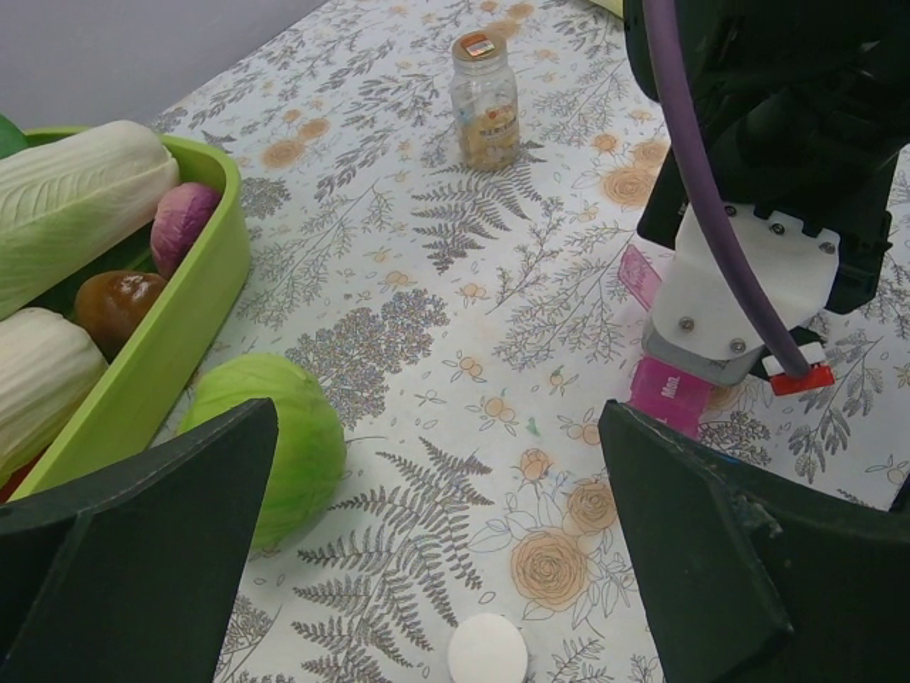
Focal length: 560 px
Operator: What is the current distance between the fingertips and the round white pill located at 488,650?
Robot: About 182 mm.
